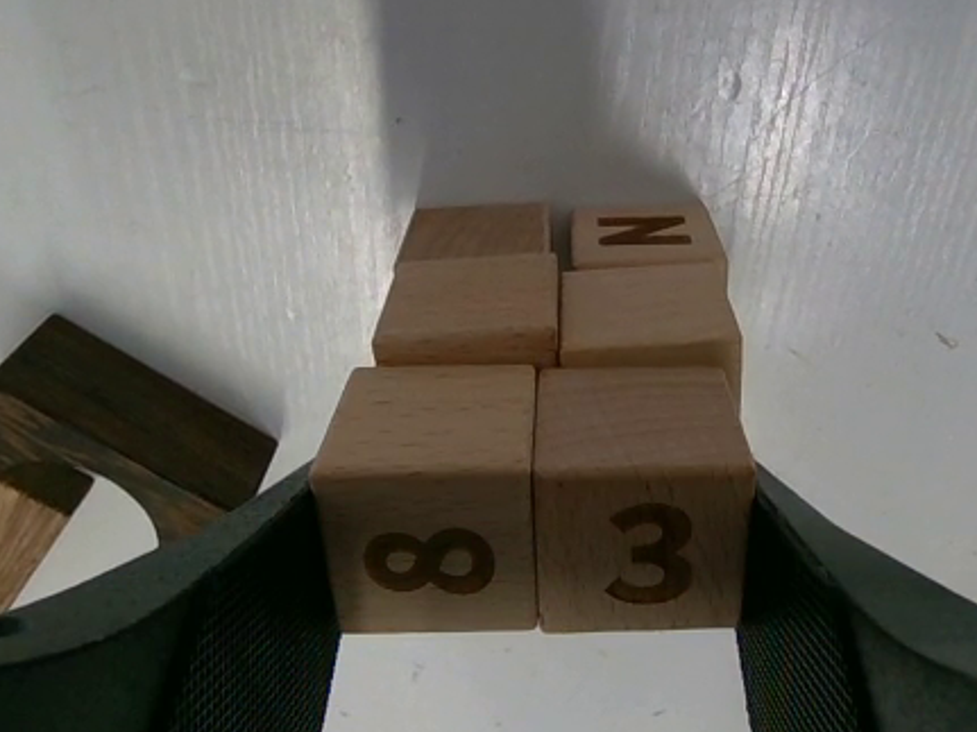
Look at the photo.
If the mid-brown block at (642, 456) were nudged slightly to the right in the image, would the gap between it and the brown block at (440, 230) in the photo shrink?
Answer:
no
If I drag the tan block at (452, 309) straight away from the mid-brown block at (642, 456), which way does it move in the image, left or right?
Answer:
left
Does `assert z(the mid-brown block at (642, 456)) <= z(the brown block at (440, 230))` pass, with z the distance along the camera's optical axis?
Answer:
yes
